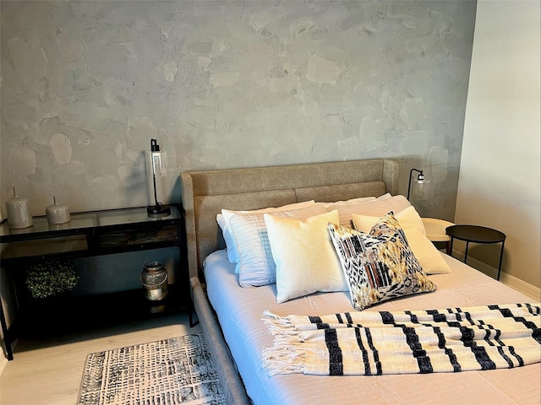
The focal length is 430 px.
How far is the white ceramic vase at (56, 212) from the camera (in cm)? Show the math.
Edge pixels: (55, 195), (55, 225)
Real size ≈ 17.5 cm
Size in the image = 225 - 195 = 30 px
Distance = focal length * real size / size in the image = 430 * 17.5 / 30 = 250.8 cm
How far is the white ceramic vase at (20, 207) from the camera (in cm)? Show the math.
Edge pixels: (13, 186), (21, 229)
Real size ≈ 25.1 cm
Size in the image = sqrt((21 - 13)^2 + (229 - 186)^2) = 44 px
Distance = focal length * real size / size in the image = 430 * 25.1 / 44 = 245.3 cm
